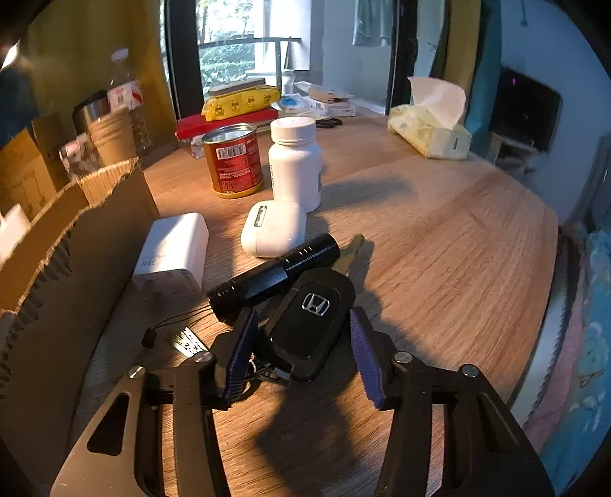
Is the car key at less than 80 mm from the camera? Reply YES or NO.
NO
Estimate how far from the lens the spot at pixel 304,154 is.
164 mm
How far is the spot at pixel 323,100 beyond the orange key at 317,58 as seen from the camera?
There isn't an orange key in this view.
